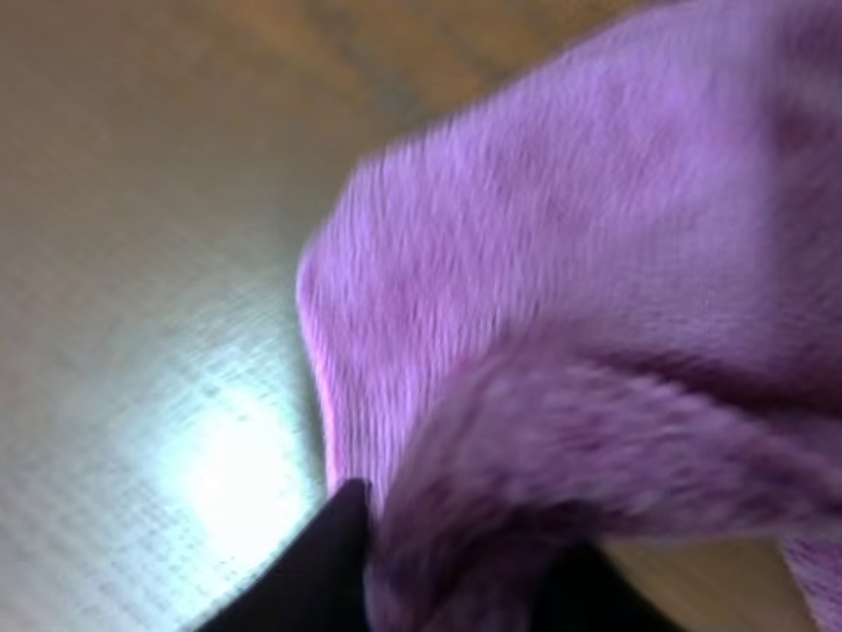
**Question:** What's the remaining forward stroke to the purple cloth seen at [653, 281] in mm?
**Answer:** Something like 36 millimetres.

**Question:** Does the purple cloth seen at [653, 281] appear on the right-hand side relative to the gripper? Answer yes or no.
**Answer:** yes

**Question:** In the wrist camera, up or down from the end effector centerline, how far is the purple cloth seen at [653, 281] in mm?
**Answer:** Shift 29 millimetres up to line up.

